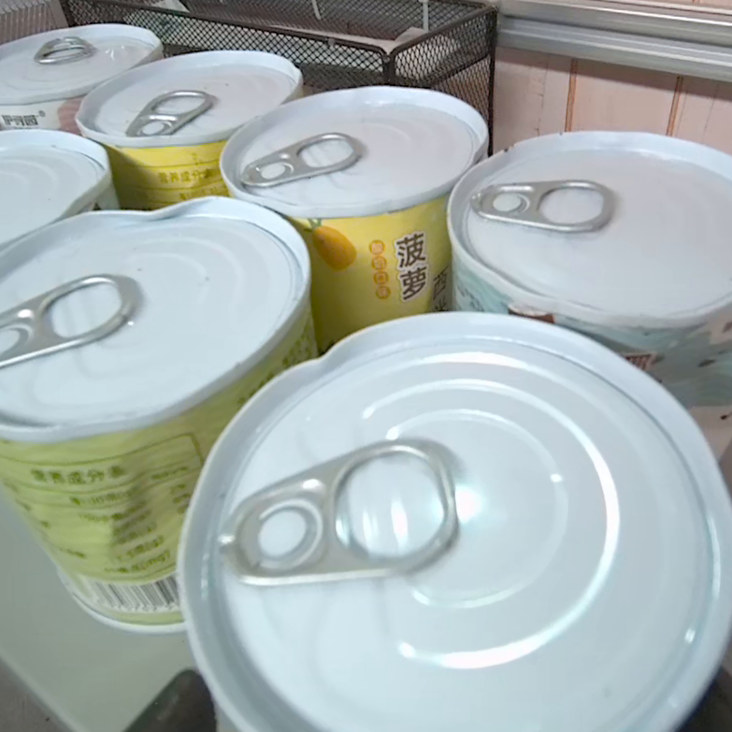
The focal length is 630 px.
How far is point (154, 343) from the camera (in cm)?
11.9
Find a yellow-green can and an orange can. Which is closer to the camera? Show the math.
Yellow-green can: pixel (123, 399), depth ≈ 10.9 cm
Orange can: pixel (454, 571), depth ≈ 8.0 cm
Compare the depths: 8.0 < 10.9
Closer: orange can
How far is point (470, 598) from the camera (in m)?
0.077
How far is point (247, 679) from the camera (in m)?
0.072
